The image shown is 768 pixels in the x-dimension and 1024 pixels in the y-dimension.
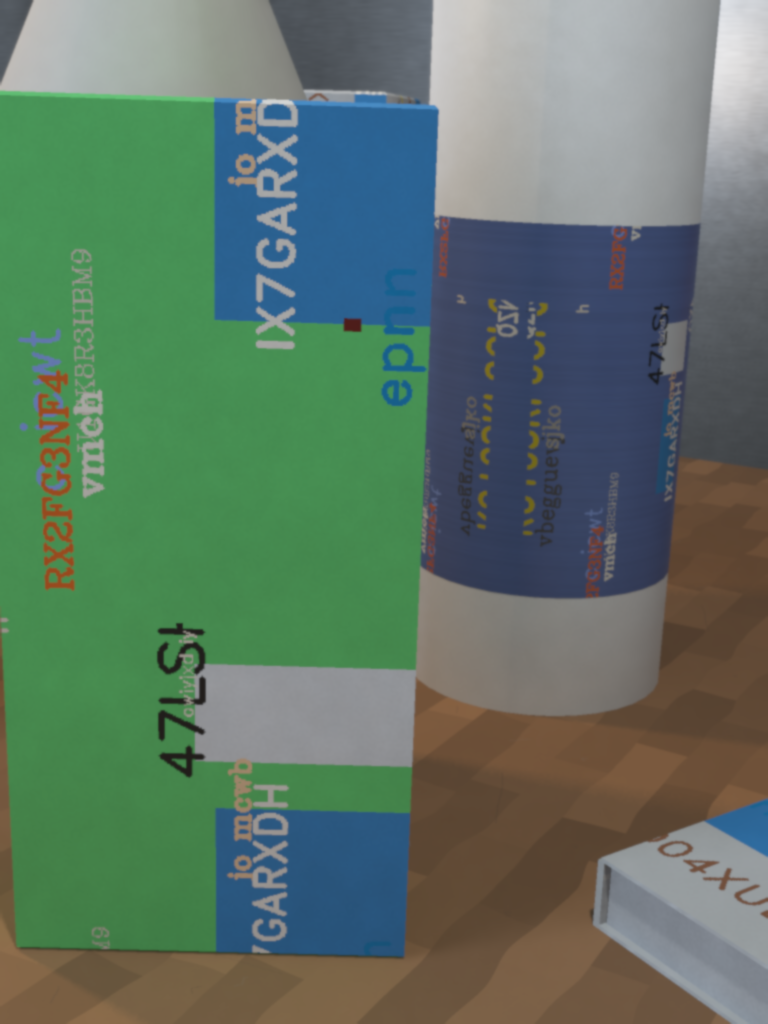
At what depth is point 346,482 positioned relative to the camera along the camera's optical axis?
272mm

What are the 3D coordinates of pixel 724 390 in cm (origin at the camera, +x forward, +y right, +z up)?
(266.9, 67.6, 24.1)

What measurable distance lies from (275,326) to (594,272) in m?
0.16

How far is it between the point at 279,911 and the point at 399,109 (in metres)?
0.17

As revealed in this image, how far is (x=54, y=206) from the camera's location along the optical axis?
0.26m

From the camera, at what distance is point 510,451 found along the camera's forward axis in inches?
16.25

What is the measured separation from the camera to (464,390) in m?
0.42

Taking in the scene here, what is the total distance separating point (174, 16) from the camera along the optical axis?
30.5 centimetres

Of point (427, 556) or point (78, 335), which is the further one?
point (427, 556)

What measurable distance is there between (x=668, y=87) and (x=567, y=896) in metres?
0.23

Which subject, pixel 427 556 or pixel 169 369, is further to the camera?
pixel 427 556

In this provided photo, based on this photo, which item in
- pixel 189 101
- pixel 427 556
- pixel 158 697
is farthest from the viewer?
pixel 427 556

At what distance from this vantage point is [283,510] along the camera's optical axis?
274 millimetres

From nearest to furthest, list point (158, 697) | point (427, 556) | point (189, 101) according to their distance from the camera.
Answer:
point (189, 101) → point (158, 697) → point (427, 556)

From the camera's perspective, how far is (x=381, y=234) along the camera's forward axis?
0.26m

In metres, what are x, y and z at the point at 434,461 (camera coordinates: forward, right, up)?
(0.434, 0.016, 0.016)

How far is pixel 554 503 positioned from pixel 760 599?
176mm

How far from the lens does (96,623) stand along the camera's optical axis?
28.0 cm

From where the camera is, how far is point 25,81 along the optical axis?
311 millimetres

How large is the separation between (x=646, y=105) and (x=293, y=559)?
0.628 feet

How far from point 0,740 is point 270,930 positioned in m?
0.14

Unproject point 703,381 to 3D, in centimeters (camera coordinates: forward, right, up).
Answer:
(267.8, 63.6, 26.0)
